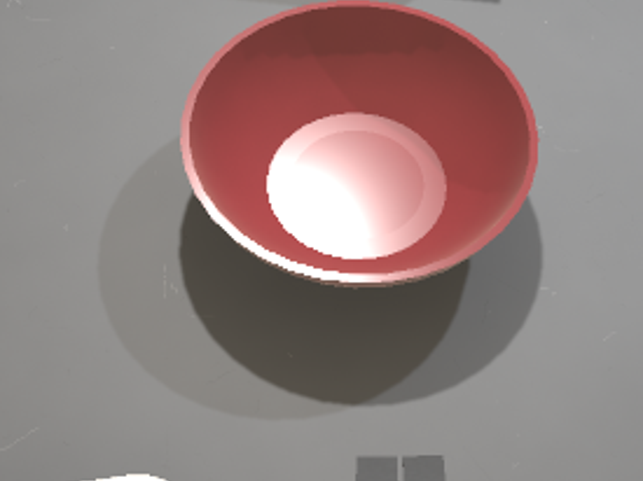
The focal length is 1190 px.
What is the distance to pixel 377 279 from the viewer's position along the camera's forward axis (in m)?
0.388

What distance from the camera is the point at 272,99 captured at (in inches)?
18.05

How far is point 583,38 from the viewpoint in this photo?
1.633 feet

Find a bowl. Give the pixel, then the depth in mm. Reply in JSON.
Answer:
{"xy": [358, 143], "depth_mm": 460}

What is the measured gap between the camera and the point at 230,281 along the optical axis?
0.430 m

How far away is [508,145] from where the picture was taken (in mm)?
434

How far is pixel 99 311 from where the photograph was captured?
42.3 cm
